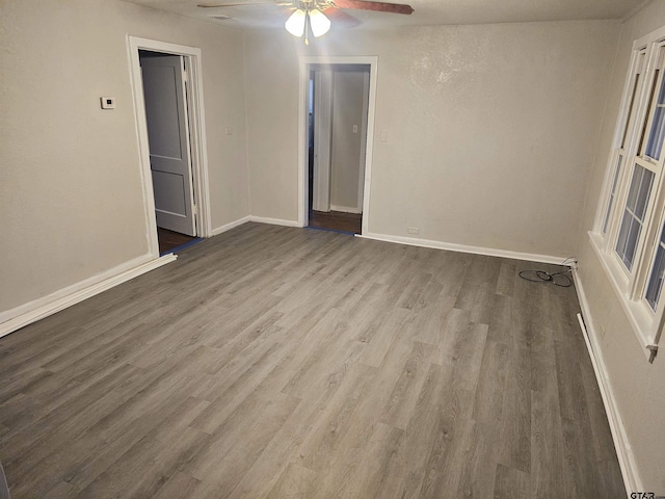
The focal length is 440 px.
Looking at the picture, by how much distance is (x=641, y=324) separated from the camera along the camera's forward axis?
227cm

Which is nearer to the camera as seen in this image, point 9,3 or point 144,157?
point 9,3

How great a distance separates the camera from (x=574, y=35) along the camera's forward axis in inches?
169

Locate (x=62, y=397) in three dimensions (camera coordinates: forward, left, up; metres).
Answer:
(2.56, 1.56, -0.86)

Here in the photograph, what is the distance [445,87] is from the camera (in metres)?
4.85

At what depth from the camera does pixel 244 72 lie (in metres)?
5.66

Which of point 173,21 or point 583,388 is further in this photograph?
point 173,21

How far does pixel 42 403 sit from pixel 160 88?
12.5 feet

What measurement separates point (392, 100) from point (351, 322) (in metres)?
2.83

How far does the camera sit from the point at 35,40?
10.5 feet

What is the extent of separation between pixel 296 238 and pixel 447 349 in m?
2.84

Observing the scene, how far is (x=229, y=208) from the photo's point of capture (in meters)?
5.83

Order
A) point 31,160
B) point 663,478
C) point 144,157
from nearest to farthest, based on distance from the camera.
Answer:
point 663,478, point 31,160, point 144,157

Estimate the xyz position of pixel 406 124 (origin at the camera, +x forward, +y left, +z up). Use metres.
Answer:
(5.10, -0.86, 1.44)

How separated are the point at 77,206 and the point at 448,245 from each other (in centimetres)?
389

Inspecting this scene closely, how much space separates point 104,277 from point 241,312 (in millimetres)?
1445

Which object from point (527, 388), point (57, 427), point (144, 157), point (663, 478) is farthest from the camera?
point (144, 157)

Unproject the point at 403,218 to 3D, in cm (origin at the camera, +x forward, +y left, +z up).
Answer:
(543, -87, 38)

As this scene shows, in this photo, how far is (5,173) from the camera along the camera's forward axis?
315cm

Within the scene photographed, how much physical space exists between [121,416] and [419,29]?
454cm

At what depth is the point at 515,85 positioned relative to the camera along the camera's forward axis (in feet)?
15.1

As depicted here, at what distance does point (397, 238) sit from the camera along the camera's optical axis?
18.1ft
